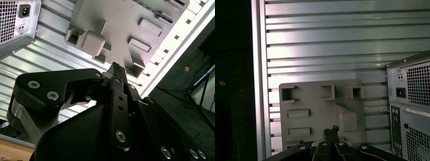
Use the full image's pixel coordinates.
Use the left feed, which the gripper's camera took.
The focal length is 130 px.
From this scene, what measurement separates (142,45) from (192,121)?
5.744 ft

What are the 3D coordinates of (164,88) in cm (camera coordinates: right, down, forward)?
(58.8, 10.0, 136.8)

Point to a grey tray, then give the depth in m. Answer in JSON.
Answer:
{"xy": [110, 19], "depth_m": 0.299}

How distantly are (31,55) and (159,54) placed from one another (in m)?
0.343

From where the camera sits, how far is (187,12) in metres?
0.291

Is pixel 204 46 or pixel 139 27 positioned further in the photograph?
pixel 204 46

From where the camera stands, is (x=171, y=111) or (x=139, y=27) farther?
(x=171, y=111)

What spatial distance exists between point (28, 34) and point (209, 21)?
1.390 ft

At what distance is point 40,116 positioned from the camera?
7.4 centimetres

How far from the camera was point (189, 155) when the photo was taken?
76 mm

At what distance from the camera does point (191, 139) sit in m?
0.090

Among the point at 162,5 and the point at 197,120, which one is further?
the point at 197,120

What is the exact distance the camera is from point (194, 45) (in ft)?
3.700

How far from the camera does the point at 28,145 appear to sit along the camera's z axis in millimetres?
845

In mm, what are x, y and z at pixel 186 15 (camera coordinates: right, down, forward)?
(179, -143, 294)

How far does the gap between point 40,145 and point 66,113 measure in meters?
0.445

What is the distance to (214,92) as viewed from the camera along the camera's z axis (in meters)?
1.224

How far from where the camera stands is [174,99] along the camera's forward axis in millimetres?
1443
